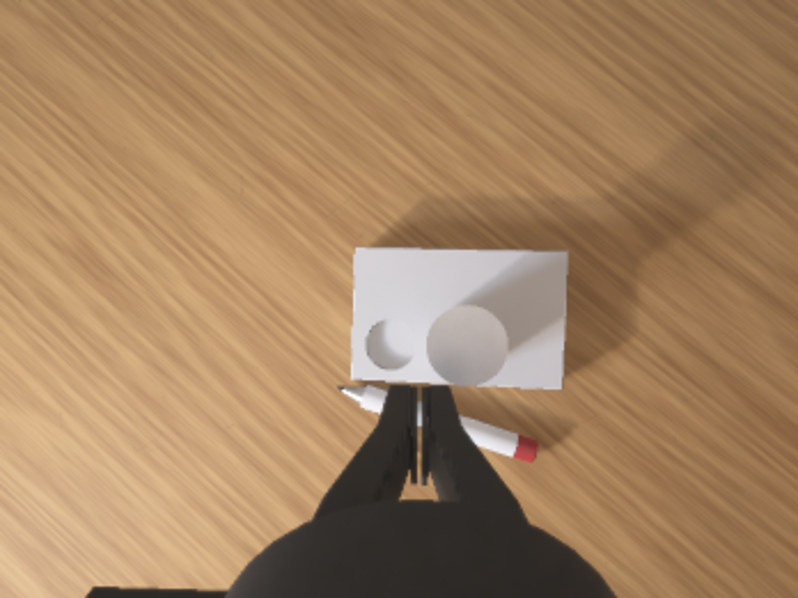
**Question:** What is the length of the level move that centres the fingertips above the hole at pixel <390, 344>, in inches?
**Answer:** 1.1

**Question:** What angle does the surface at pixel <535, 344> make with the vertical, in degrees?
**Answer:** 90

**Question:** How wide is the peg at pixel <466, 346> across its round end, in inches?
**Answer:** 1.5

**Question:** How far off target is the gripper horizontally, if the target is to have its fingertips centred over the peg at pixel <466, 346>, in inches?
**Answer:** 0.9

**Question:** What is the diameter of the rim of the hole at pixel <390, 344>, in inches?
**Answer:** 1.2

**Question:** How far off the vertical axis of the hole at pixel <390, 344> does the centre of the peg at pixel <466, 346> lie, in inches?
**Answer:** 1.7

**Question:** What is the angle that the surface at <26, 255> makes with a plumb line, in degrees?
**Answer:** 90

